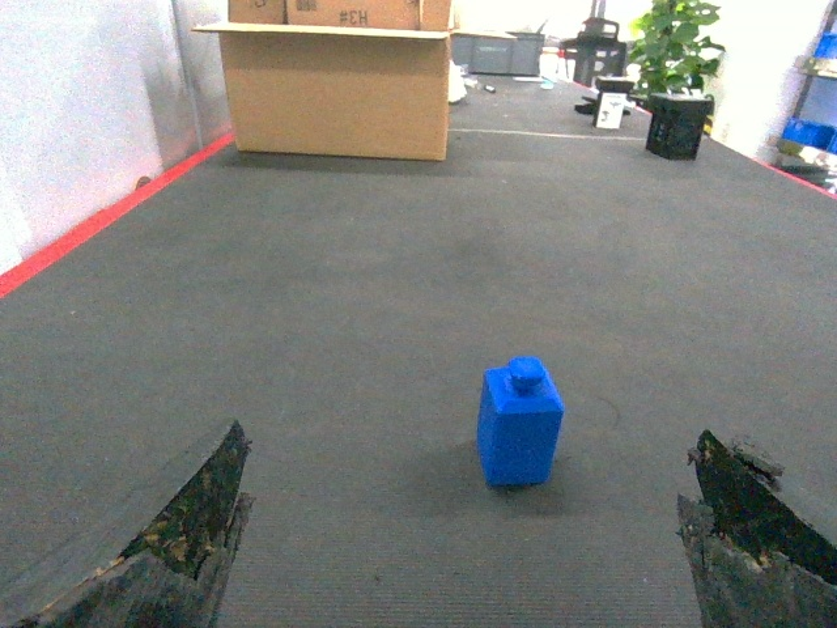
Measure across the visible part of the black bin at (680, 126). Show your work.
True span ~ 12.4 cm
Opposite edges: (650, 125), (702, 128)
Span in the image = sqrt((702 - 650)**2 + (128 - 125)**2) = 52 px
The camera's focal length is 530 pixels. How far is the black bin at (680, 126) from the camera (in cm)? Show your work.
Depth = focal length * true span / span in the image = 530 * 12.4 / 52 = 126.4 cm
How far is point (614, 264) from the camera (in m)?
0.707
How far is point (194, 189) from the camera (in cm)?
92.1
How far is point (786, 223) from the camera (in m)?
0.894
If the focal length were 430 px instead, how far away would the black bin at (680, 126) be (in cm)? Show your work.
Depth = focal length * true span / span in the image = 430 * 12.4 / 52 = 102.5 cm
